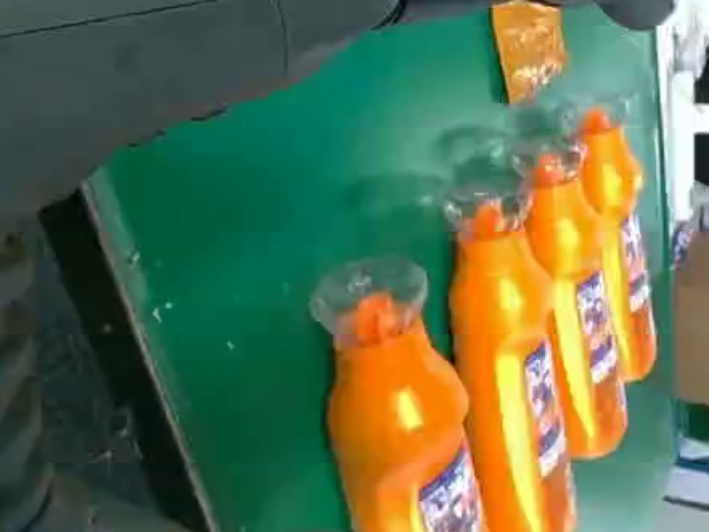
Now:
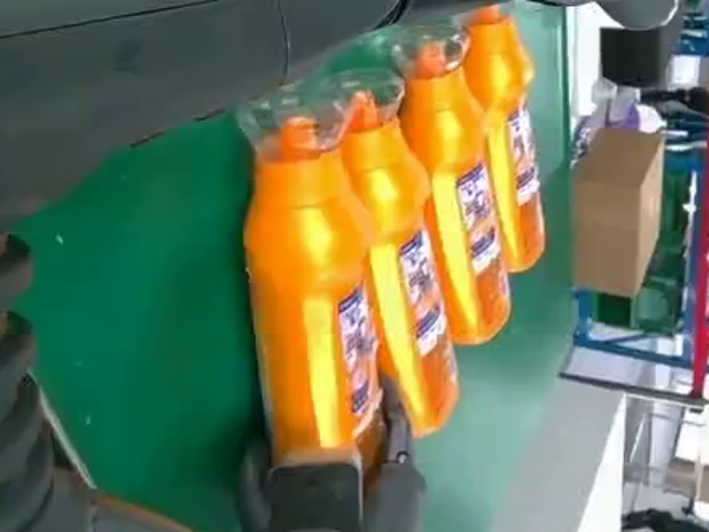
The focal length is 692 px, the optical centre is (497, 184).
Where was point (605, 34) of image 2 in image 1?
[698, 139]
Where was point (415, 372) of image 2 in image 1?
[535, 495]
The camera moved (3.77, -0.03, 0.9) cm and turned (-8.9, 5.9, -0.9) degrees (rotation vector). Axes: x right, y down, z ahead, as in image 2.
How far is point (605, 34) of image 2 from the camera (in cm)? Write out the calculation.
In image 1: (698, 139)
Lens distortion: small
With the camera's turn undone = (698, 139) rotated by (8.9, -5.9, 0.9) degrees = (628, 34)
Parallax in x = 628 - 605 = 23 px
Pixels from centre = 628 - 497 = 131 px
Depth = (focal length * move right - pixels from centre * move ahead) / parallax = (692 * 3.77 - 131 * 0.9) / 23 = (2608.84 - 117.9) / 23 = 2490.94 / 23 = 108.3 cm
